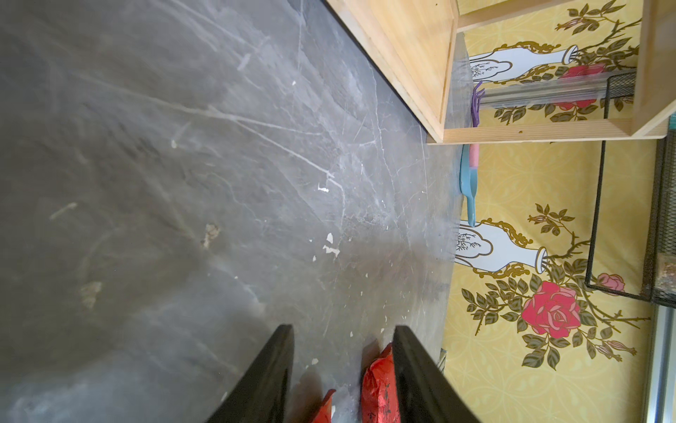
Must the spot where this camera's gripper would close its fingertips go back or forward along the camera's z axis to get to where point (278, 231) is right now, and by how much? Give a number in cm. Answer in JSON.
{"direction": "forward", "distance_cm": 5.5}

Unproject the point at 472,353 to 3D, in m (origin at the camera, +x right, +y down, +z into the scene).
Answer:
(0.384, 0.399, 0.680)

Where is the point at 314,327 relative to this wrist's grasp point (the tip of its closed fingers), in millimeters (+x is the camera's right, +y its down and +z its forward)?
(-20, 41, 95)

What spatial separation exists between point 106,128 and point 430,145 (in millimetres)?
384

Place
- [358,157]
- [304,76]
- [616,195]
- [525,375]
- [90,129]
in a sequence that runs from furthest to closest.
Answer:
[525,375], [616,195], [358,157], [304,76], [90,129]

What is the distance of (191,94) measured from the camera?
4.05 inches

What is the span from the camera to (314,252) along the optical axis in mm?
180

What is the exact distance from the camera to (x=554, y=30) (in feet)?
1.642

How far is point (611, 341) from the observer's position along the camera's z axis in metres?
0.538

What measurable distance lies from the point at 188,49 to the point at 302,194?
9.2 centimetres

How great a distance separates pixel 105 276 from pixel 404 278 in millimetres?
327

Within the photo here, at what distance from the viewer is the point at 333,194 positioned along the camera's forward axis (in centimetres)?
19.1

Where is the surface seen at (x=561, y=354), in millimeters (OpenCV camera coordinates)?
(545, 344, 580)

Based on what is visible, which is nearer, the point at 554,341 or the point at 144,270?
the point at 144,270

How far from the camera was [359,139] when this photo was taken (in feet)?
0.698

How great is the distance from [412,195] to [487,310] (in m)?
0.549

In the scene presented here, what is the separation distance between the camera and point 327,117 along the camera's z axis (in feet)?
0.578

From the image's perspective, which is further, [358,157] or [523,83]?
[523,83]

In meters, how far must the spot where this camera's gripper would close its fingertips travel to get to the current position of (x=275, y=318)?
0.076

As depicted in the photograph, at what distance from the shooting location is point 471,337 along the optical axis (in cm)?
68.6

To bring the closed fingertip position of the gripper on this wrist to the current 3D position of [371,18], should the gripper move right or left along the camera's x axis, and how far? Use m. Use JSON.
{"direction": "right", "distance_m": 0.022}

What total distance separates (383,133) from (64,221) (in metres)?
0.234

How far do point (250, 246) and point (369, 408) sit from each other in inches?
9.26

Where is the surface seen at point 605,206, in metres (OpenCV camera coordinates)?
(0.646, 0.002, 0.571)

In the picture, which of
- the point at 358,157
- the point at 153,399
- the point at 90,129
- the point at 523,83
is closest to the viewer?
the point at 90,129

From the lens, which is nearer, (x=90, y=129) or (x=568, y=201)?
(x=90, y=129)

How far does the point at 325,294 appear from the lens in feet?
0.643
